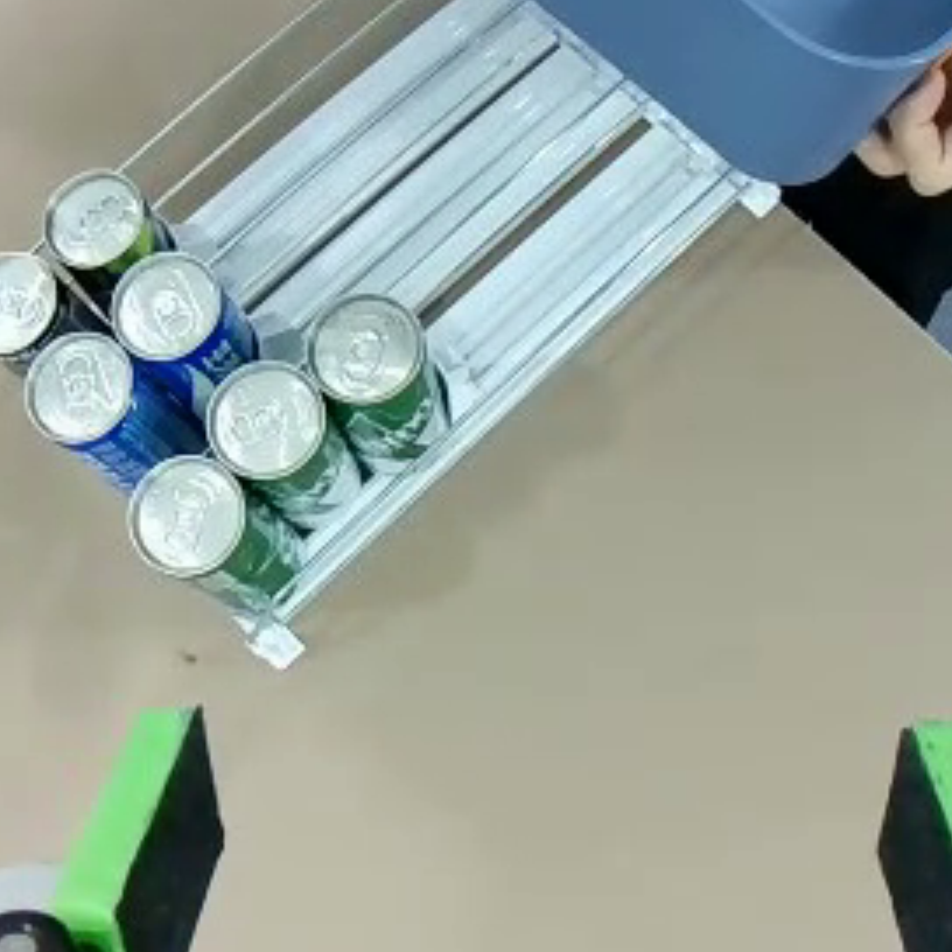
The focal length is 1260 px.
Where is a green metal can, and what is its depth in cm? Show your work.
Position in the image: (271, 432)
Opposite edges: (248, 481), (325, 404)
Span in the image = √((325 - 248)² + (481 - 404)²) = 109 px
Real span ≈ 4.6 cm
Distance = focal length × real span / span in the image = 1260 × 4.6 / 109 = 53.2 cm
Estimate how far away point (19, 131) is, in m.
0.734
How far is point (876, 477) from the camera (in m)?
0.657
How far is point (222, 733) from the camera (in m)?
0.626
